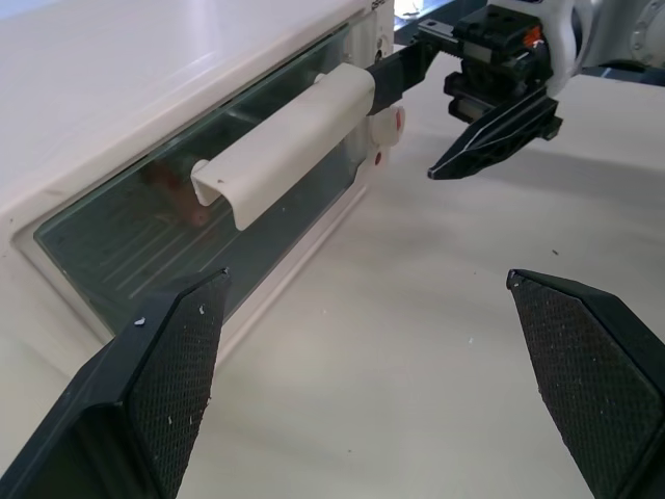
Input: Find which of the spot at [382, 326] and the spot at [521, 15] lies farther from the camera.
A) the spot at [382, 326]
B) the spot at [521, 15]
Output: A)
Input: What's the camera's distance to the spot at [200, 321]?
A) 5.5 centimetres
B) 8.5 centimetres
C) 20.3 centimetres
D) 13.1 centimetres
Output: B)
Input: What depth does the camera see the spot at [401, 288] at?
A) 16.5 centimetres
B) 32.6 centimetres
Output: B)
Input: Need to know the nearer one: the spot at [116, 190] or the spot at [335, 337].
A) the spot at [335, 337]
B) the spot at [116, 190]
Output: B)
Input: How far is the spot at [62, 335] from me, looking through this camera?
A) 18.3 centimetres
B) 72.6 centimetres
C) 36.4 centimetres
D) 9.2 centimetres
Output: A)
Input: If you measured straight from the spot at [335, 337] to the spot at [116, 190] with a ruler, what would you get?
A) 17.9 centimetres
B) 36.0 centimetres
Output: A)
